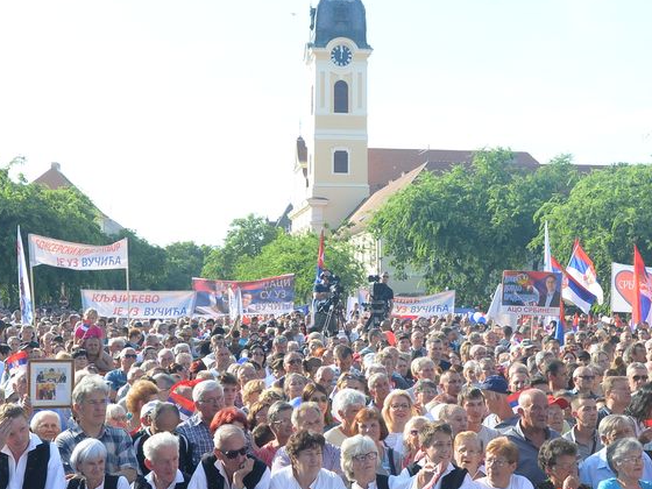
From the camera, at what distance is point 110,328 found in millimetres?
19864

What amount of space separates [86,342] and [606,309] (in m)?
49.2

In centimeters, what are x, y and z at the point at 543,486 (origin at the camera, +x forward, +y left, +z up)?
(642, -129, -144)

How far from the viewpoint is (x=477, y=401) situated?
7.90 metres

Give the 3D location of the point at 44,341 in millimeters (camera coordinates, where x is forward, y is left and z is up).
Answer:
(14474, 3786, -1311)

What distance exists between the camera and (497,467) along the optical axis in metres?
5.96

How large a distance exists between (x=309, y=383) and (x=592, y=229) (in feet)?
167

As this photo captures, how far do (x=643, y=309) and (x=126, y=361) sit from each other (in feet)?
49.6

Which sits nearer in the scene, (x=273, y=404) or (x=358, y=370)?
(x=273, y=404)

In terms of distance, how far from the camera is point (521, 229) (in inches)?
2683

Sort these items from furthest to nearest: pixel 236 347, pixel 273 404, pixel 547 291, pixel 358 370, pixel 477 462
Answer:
pixel 547 291 → pixel 236 347 → pixel 358 370 → pixel 273 404 → pixel 477 462

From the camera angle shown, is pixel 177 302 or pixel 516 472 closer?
pixel 516 472

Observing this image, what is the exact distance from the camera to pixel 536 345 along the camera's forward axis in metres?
17.3

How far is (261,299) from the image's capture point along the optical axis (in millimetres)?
21659

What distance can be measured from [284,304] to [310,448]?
16.0m

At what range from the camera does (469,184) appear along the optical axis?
7090 cm

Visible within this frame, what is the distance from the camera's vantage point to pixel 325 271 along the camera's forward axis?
69.5ft

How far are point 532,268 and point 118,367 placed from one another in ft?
198

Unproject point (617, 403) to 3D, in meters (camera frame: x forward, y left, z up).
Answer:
(8.68, -2.34, -1.28)

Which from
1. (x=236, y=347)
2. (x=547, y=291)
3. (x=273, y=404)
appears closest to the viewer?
(x=273, y=404)

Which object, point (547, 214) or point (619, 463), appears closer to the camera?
point (619, 463)

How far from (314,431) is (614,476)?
179 cm

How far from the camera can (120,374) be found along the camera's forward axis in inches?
462
